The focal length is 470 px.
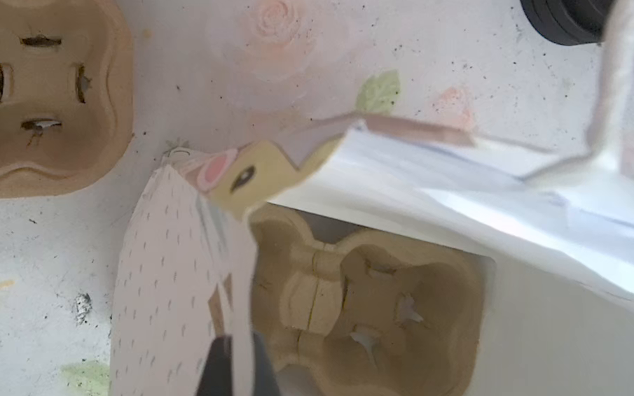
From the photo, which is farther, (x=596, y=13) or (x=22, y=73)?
(x=596, y=13)

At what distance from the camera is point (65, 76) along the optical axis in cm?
24.9

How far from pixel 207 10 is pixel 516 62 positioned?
0.794ft

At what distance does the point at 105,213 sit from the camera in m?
0.292

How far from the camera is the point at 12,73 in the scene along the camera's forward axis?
23.8 centimetres

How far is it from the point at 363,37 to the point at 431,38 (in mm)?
54

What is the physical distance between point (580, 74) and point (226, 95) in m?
0.287

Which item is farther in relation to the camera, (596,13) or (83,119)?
(596,13)

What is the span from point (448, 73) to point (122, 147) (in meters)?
0.246

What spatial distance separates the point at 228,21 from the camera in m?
0.298

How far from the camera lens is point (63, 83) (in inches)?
9.81

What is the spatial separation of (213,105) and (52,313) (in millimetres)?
159

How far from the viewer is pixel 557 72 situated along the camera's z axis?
397 mm

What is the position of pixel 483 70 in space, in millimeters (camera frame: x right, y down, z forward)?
(124, -94, 373)

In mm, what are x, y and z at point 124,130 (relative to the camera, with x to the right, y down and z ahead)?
(-100, -32, 230)

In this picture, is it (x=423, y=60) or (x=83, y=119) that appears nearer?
(x=83, y=119)

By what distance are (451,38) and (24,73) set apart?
0.296 m

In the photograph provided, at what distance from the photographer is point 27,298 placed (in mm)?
285

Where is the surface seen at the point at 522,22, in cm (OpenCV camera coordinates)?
(15.7, -13.0, 37.9)

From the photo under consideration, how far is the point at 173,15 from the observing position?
285mm

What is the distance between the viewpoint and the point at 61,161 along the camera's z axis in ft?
0.754
